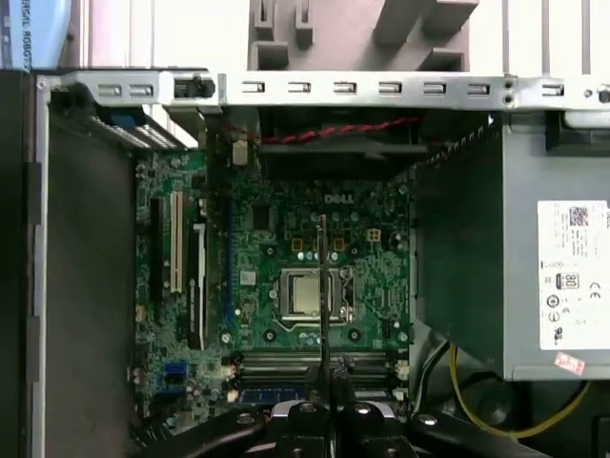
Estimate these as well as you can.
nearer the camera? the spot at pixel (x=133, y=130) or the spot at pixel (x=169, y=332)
spot at pixel (x=133, y=130)

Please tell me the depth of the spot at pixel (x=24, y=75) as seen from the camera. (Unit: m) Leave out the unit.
0.181

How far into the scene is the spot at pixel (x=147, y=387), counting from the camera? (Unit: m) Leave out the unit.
0.329

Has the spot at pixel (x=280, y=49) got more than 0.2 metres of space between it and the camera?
Yes

